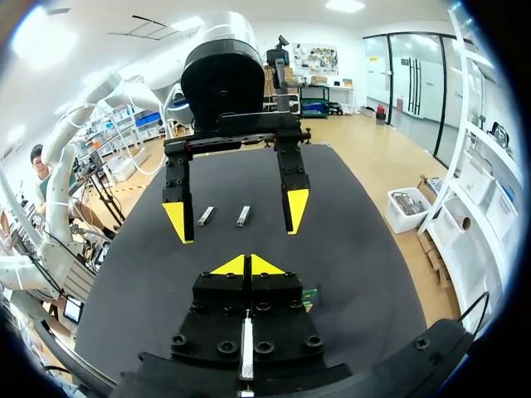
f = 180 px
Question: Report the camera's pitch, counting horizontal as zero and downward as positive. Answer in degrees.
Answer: 41 degrees

